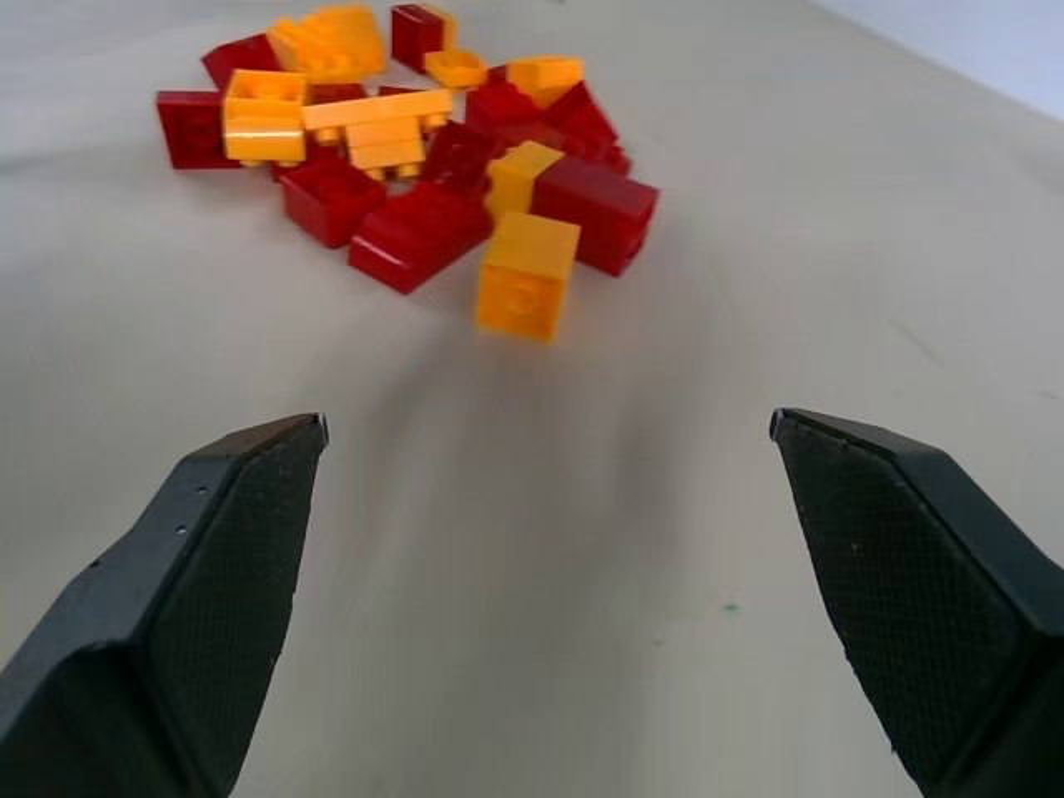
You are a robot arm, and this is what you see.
The block located at <526, 266> is roughly 3.0 centimetres across.
Measured end to end, the block located at <526, 266> is approximately 4.5 centimetres.
